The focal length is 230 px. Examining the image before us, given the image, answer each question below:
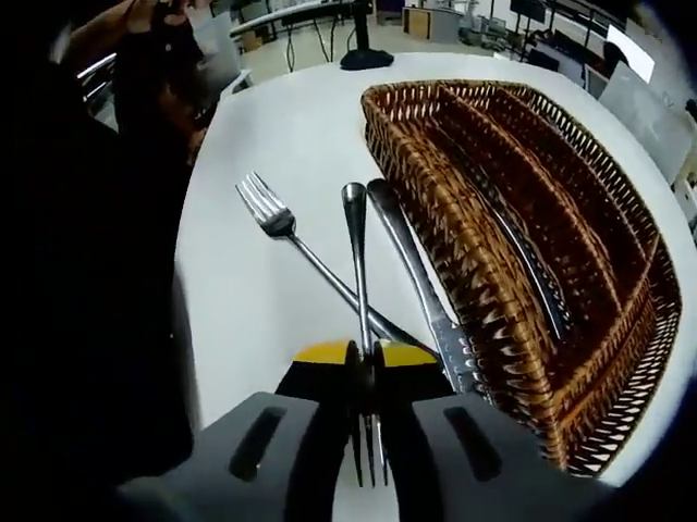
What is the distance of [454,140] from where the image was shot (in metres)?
0.195

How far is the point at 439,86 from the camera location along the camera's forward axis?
18.0cm

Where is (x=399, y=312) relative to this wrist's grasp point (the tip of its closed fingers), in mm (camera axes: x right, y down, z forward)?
(12, -14, 4)

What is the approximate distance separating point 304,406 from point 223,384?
0.330 ft

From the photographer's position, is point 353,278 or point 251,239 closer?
point 353,278

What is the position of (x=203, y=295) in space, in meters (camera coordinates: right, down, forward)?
(-0.123, 0.041, 0.145)

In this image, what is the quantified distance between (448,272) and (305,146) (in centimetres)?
18.4

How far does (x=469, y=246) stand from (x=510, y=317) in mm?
37

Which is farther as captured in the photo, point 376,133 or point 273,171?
point 273,171

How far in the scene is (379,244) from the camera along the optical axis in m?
0.155

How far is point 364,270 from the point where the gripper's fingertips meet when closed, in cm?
4.3

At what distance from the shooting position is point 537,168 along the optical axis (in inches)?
4.66

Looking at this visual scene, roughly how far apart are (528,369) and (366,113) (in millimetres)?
204

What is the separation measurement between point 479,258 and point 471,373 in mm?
71

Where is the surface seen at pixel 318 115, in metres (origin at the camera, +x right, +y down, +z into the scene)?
(-0.052, -0.156, 0.249)

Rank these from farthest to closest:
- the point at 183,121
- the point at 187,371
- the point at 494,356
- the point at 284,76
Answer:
the point at 183,121
the point at 284,76
the point at 187,371
the point at 494,356

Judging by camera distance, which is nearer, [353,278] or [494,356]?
[494,356]

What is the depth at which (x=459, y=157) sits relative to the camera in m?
0.185

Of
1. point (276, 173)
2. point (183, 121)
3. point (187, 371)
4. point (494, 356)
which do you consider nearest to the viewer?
point (494, 356)

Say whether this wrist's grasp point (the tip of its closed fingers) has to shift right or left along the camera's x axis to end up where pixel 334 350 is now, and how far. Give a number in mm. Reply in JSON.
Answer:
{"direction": "left", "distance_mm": 23}

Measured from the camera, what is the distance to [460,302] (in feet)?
0.389

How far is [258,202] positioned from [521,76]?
0.628 meters

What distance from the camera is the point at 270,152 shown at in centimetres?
22.0

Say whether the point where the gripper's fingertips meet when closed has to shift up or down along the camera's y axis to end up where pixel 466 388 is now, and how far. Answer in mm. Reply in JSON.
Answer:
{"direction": "down", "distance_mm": 28}

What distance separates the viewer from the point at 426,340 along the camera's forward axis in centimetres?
12.1

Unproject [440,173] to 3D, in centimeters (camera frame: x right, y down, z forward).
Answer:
(6.6, -5.8, 17.7)

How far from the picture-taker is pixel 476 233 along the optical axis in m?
0.095
